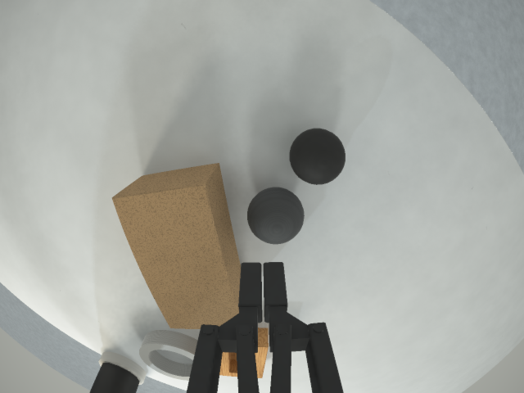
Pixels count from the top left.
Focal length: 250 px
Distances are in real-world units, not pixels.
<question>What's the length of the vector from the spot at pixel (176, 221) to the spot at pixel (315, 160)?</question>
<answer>9.7cm</answer>
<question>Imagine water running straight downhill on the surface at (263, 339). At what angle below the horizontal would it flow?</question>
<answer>90 degrees</answer>
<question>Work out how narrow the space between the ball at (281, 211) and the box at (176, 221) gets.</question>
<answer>1.7cm</answer>
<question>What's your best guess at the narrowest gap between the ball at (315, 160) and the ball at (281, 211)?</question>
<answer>1.2cm</answer>
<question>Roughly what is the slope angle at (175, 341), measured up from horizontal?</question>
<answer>90 degrees</answer>
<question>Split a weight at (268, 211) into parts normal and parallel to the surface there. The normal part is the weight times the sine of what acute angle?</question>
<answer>53 degrees</answer>
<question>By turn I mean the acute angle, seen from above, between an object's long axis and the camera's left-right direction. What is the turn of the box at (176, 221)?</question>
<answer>82 degrees</answer>
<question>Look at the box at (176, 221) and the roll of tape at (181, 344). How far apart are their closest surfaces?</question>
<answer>8.1cm</answer>
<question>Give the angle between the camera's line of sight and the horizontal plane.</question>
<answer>68 degrees</answer>
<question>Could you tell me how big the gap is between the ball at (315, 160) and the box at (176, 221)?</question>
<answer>5.3cm</answer>
